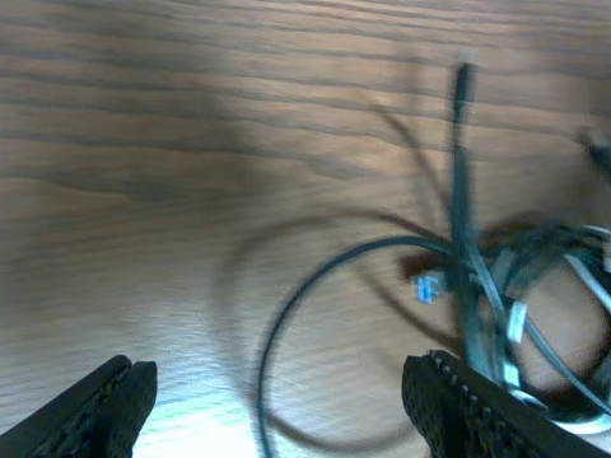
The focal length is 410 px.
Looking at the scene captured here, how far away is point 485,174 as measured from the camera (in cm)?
23.7

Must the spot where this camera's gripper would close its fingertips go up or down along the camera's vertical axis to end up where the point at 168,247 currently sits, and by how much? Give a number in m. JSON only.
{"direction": "up", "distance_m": 0.026}

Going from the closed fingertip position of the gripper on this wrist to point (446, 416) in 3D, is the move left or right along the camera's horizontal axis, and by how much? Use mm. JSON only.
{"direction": "right", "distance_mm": 34}

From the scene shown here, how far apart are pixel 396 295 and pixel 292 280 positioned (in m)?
0.055

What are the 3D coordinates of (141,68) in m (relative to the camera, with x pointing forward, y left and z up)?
(0.170, 0.069, 0.068)

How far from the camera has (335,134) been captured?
202 millimetres

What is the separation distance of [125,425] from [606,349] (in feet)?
0.921

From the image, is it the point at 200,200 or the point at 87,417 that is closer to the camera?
the point at 87,417

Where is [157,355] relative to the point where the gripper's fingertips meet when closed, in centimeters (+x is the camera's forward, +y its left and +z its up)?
(6.5, 5.2, -1.6)

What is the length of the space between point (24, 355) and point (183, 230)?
0.073 metres

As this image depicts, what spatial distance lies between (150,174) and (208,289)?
53mm

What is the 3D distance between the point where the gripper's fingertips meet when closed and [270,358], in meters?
0.086

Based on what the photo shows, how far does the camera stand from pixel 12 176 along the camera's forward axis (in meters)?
0.146

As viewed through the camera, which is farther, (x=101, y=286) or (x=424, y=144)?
(x=424, y=144)

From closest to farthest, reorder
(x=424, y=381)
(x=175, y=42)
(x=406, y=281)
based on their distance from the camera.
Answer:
(x=424, y=381) → (x=175, y=42) → (x=406, y=281)

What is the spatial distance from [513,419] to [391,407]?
0.142 m

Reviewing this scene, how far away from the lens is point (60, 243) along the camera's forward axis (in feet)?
0.494

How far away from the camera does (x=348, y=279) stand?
0.196 metres

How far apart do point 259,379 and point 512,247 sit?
155 millimetres

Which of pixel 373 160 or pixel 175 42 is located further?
pixel 373 160

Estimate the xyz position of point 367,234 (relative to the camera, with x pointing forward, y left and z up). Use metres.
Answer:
(0.203, -0.029, -0.003)

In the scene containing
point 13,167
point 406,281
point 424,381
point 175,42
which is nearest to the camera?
point 424,381

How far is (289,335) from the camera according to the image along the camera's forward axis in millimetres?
182

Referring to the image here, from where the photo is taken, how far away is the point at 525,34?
26.2 centimetres

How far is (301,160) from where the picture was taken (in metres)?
0.194

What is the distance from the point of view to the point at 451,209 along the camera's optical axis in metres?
0.224

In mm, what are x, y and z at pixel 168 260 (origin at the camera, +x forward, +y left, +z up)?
(165, 56, -13)
